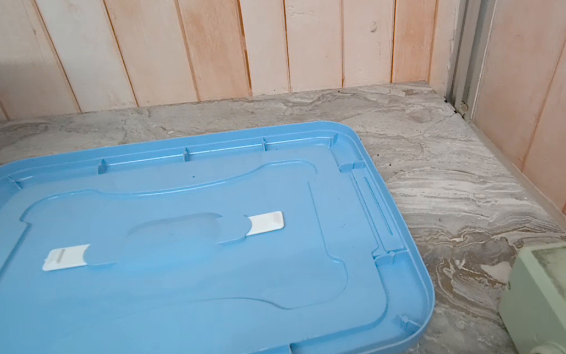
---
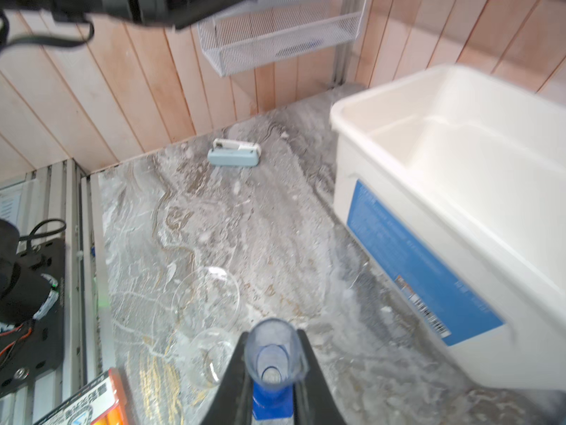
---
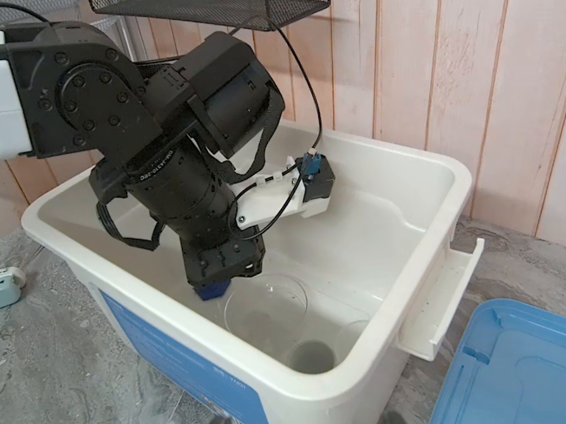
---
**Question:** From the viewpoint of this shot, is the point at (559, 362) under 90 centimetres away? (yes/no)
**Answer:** yes

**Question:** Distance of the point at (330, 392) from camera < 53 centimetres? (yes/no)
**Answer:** yes

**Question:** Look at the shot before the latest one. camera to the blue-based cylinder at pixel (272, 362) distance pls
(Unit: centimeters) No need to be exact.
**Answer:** Roughly 8 centimetres.

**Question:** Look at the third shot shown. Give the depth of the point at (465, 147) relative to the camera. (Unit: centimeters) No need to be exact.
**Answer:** Somewhere near 51 centimetres.

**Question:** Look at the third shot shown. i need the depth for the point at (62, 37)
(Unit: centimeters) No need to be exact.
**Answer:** Its depth is about 24 centimetres.

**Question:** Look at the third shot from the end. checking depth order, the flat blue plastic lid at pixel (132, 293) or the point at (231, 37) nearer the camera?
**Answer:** Pretty sure it's the flat blue plastic lid at pixel (132, 293).

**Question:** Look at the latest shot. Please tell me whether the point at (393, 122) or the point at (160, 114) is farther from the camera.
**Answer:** The point at (393, 122) lies farther out.

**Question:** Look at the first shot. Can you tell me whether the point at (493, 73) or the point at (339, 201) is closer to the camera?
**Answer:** Pretty sure it's the point at (339, 201).

